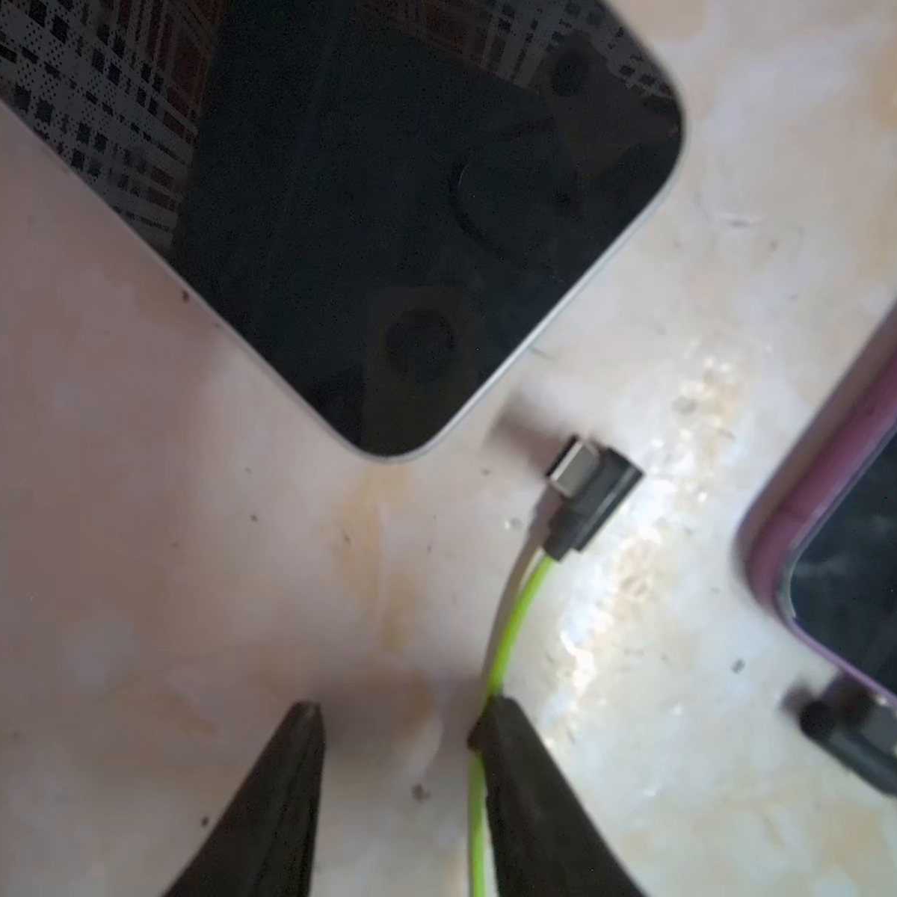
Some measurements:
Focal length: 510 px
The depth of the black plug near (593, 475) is 8.7 cm.
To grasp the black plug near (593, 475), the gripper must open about 1.6 cm.
